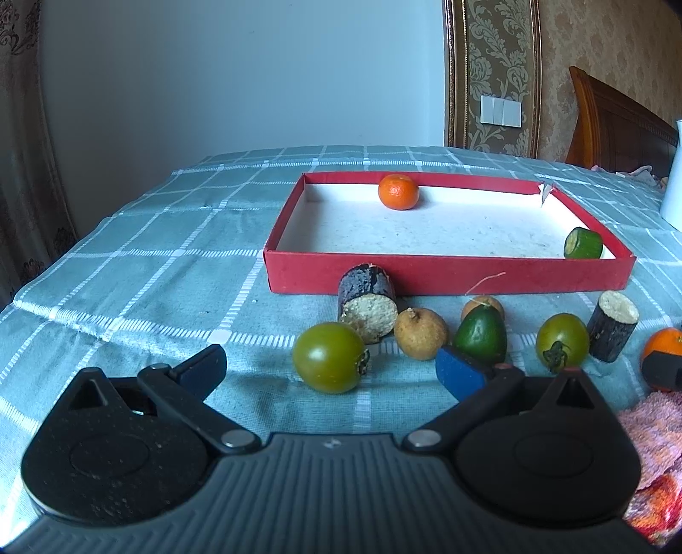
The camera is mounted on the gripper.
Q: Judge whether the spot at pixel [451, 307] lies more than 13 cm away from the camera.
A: Yes
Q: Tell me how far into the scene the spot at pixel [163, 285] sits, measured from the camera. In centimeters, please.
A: 23.6 cm
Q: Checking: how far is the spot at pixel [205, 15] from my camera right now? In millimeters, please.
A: 611 mm
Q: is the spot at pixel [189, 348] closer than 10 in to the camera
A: Yes
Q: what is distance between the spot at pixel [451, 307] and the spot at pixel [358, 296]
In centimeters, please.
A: 7.3 cm
